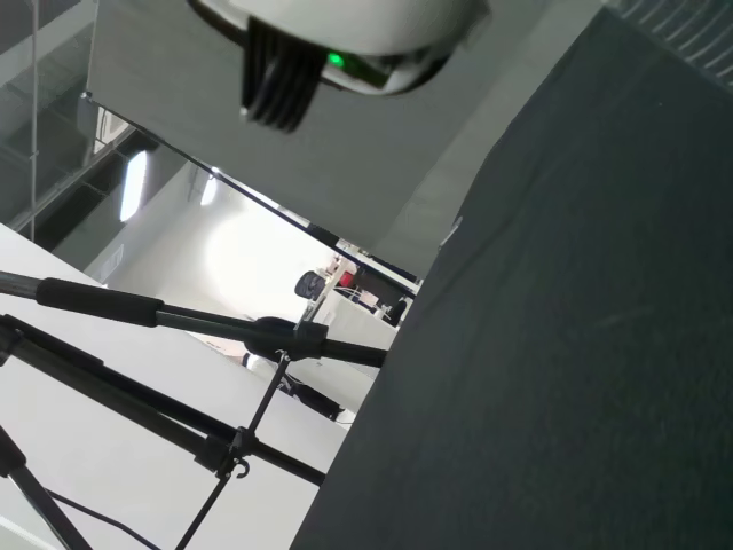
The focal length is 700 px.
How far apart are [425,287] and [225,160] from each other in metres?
1.643

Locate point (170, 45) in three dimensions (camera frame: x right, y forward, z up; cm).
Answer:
(-54.1, 191.4, 62.8)

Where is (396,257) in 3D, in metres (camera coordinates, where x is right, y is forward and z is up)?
(0.093, 2.378, 0.065)

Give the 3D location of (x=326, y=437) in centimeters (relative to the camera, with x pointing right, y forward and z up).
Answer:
(-15.9, 261.0, -60.1)

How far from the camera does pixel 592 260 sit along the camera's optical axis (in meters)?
0.294

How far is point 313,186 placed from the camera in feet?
7.143

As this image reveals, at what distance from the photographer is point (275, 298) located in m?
7.271

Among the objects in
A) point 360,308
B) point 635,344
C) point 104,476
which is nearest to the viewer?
point 635,344

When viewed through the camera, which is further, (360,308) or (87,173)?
(87,173)

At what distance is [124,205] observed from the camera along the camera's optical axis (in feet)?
24.045

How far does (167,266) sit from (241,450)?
678.6 cm

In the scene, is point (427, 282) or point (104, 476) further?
point (104, 476)

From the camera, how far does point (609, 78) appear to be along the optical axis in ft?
1.539

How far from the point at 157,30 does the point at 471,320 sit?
5.667 ft

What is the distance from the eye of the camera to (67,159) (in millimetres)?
6825

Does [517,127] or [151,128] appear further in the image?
[151,128]

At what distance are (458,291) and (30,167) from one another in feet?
22.019

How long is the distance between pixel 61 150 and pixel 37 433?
543.5cm

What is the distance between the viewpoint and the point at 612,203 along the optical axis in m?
0.315

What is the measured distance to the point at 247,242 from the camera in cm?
734.8

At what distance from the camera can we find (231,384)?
2.412 m

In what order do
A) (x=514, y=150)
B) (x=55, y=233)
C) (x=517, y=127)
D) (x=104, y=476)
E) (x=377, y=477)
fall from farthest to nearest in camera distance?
(x=55, y=233), (x=104, y=476), (x=517, y=127), (x=514, y=150), (x=377, y=477)

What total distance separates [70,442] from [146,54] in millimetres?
1096
